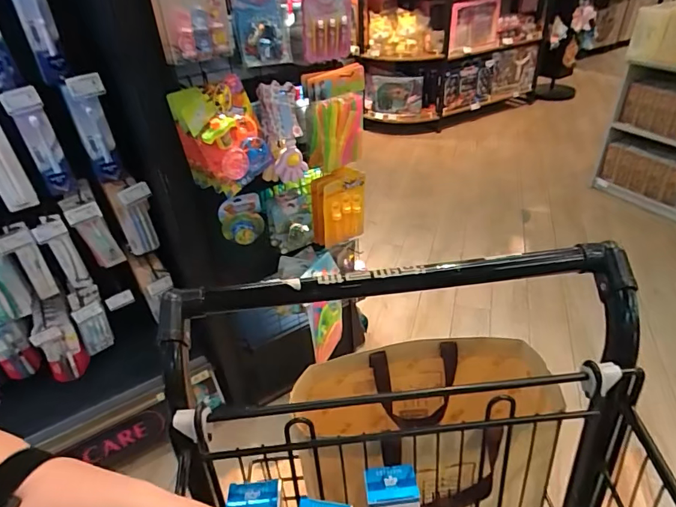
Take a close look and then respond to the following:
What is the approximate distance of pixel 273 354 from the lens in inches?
60.74

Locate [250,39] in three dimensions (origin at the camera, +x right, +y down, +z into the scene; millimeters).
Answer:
(-183, -452, 932)

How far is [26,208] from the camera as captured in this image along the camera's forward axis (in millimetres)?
1108

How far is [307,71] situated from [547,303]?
1766mm

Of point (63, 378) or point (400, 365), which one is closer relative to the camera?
point (400, 365)

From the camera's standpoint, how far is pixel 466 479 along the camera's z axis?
511mm

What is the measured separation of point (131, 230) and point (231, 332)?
1.491ft

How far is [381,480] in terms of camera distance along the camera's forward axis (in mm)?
430

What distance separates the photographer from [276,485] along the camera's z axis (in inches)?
17.01

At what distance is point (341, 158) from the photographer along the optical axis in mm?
1220

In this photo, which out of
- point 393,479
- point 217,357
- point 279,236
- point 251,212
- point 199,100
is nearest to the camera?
point 393,479

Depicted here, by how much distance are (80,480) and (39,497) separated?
0.022 m

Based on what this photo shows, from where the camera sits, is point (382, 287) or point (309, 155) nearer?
point (382, 287)

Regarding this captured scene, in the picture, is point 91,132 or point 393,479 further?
point 91,132

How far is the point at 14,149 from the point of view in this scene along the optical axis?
41.17 inches

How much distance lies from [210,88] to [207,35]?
0.322ft

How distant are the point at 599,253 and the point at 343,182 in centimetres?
85.0

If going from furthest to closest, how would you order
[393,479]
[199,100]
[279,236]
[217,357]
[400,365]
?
[217,357], [279,236], [199,100], [400,365], [393,479]

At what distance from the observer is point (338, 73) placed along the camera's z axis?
1094 millimetres

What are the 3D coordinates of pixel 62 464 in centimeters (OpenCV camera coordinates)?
(-18.5, 14.2, 29.8)

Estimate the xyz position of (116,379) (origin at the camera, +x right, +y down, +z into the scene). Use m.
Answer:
(-0.696, 0.398, 1.392)

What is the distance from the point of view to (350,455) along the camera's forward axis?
0.494 metres

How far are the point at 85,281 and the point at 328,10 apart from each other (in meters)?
1.036
